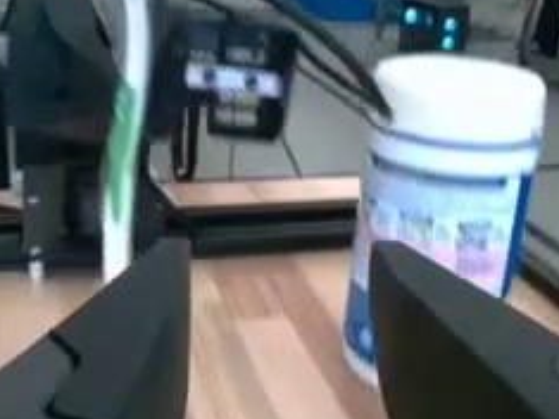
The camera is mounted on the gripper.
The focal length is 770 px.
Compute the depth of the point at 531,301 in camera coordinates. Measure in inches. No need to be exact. Roughly 27 in
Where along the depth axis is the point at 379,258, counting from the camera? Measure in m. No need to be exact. Roughly 0.10 m
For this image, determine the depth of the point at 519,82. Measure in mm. Roughly 486 mm
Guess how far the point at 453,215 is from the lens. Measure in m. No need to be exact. Roughly 0.48 m
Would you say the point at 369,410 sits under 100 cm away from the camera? Yes
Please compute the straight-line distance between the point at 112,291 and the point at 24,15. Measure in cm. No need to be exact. Roughly 24 cm
